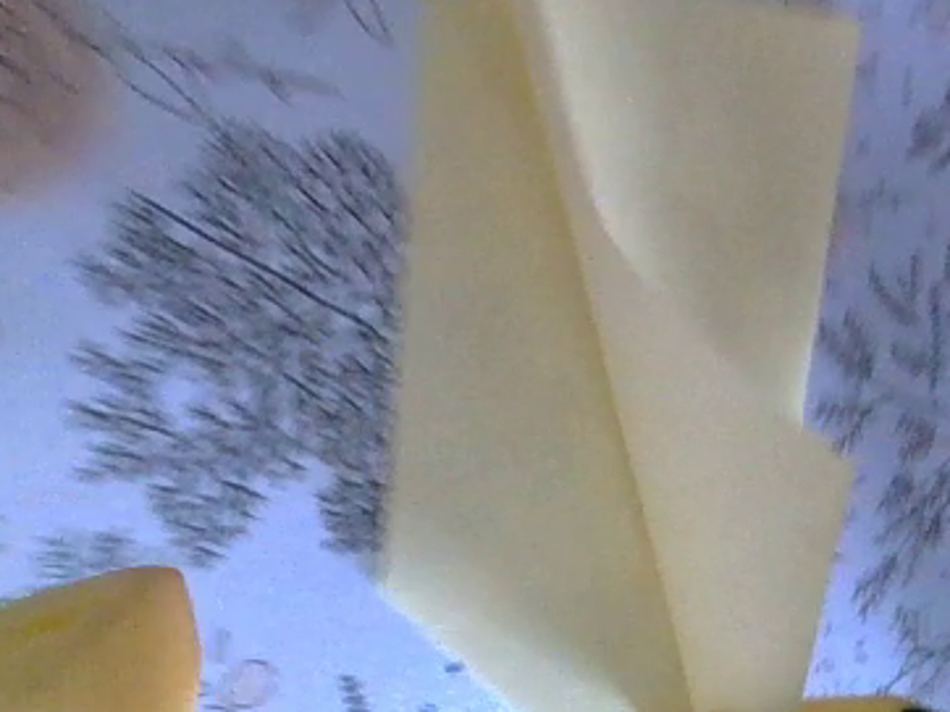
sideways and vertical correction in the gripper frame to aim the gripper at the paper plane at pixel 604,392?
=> 0.6 cm right and 3.2 cm down.
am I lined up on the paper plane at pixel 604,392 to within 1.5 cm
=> No.
